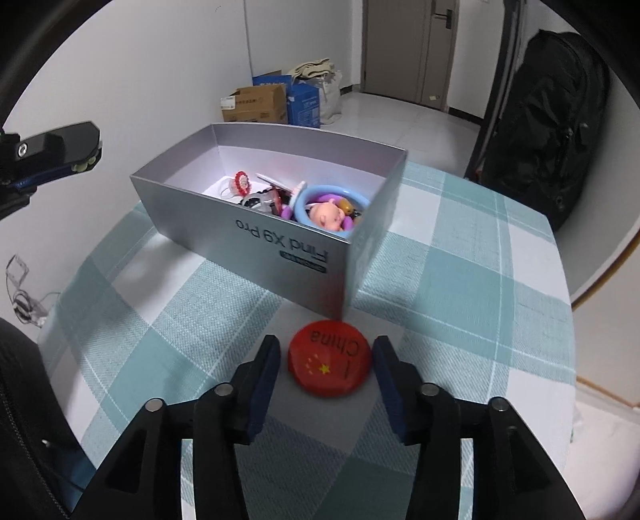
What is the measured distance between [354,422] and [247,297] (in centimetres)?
9.3

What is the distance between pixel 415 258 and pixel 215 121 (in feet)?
3.839

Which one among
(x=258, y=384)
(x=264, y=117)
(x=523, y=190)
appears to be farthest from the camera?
(x=264, y=117)

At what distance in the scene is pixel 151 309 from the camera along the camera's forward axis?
137mm

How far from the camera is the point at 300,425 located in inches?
3.96

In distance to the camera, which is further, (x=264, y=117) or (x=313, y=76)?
(x=313, y=76)

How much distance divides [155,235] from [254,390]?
0.180m

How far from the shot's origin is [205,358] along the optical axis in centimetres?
12.0

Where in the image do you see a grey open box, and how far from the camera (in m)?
(255, 235), 0.106 m

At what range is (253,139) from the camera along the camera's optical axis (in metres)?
0.178

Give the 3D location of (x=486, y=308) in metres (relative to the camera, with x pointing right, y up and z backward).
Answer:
(0.104, -0.020, -0.135)

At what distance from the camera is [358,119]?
4.571ft

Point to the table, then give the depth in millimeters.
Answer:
(459, 280), 149 millimeters

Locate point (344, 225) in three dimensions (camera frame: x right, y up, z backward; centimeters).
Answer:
(1.2, 3.4, -15.8)

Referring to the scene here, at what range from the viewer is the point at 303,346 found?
4.51 inches

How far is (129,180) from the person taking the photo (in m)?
0.664

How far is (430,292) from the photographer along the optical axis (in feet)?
0.472

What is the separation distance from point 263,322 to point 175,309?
6.3 cm

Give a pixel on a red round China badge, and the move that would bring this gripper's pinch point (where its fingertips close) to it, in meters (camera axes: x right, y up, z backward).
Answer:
(329, 361), offset (0.001, -0.002, 0.019)

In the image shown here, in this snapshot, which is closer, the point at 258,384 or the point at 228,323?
the point at 258,384
